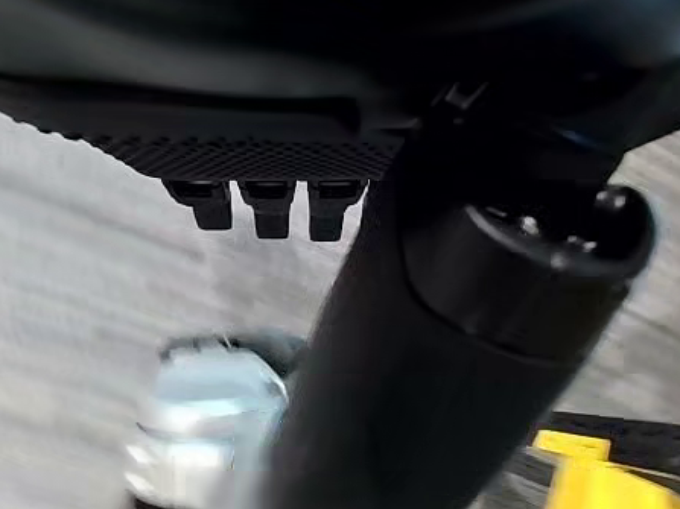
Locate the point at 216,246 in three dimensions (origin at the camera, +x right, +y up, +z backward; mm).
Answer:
(-158, 10, -575)

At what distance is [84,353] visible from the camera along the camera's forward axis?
20.52 inches

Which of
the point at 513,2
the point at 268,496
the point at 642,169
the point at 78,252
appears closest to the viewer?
the point at 513,2

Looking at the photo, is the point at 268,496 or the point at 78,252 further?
the point at 78,252

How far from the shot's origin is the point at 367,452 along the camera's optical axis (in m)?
0.061

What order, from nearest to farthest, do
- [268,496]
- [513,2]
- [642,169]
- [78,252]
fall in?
1. [513,2]
2. [268,496]
3. [78,252]
4. [642,169]

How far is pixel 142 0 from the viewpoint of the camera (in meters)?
0.045

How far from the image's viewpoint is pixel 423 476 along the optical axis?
6.0 cm

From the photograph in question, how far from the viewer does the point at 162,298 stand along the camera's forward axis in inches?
21.71

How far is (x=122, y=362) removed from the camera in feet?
1.746

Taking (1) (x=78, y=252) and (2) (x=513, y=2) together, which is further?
(1) (x=78, y=252)

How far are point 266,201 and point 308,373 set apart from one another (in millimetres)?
83

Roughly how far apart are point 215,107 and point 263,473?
58 millimetres

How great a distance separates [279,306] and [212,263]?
0.332 ft

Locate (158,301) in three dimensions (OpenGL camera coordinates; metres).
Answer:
(-0.224, -0.058, -0.550)

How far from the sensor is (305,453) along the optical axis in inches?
2.59

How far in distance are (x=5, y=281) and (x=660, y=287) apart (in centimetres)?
90.7

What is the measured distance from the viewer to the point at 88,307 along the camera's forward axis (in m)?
0.527

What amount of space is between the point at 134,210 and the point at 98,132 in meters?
0.532

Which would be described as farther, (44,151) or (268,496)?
(44,151)

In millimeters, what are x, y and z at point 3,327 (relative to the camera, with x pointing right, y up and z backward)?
(-387, -84, -501)

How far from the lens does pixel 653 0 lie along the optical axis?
0.043 metres

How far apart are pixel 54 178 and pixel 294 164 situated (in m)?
0.566
